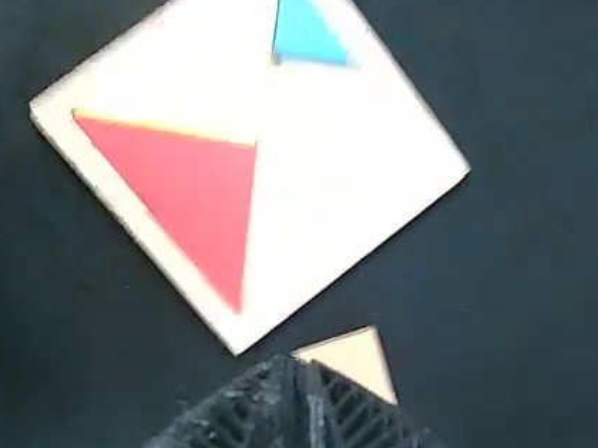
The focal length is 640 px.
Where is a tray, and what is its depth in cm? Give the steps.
Location: (346, 147)
Edge pixels: (154, 12), (354, 264)
Apparent size = √((354 − 154)² + (264 − 12)²) = 322 px
Real size ≈ 12.2 cm
Distance = focal length × real size ÷ apparent size = 640 × 12.2 ÷ 322 = 24.2 cm
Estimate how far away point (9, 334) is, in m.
0.245
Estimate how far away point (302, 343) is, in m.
0.267
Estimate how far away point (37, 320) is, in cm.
24.7
